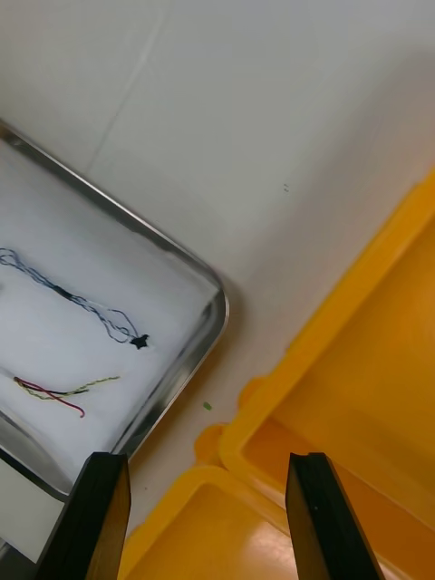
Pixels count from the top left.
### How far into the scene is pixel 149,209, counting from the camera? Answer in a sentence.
Pixel 149,209 has a depth from the camera of 0.284 meters.

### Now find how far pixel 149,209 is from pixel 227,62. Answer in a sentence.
Pixel 227,62 and pixel 149,209 are 0.120 meters apart.

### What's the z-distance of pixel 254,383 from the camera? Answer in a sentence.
From the look of it, pixel 254,383 is 0.292 meters from the camera.

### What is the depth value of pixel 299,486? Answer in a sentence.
The camera sees pixel 299,486 at a depth of 0.091 meters.

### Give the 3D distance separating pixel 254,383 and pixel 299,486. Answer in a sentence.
The real-world distance between pixel 254,383 and pixel 299,486 is approximately 0.203 meters.

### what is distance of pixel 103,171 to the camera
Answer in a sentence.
Pixel 103,171 lies at roughly 0.285 meters from the camera.

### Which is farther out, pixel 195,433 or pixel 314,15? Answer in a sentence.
Of the pair pixel 195,433 and pixel 314,15, the one farther out is pixel 195,433.

